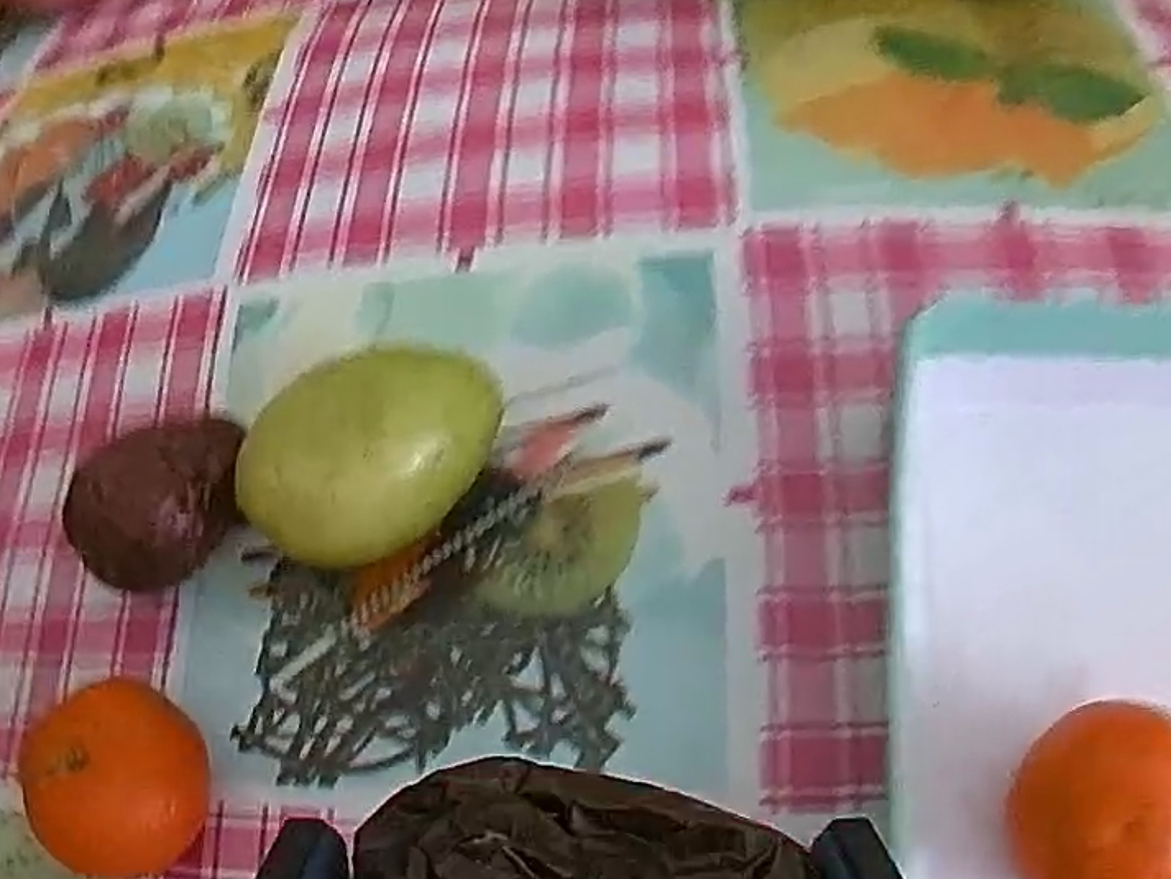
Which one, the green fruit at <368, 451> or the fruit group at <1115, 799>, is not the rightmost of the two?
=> the green fruit
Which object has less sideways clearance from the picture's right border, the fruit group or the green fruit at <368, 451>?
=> the fruit group
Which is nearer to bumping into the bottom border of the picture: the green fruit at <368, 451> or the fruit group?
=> the fruit group
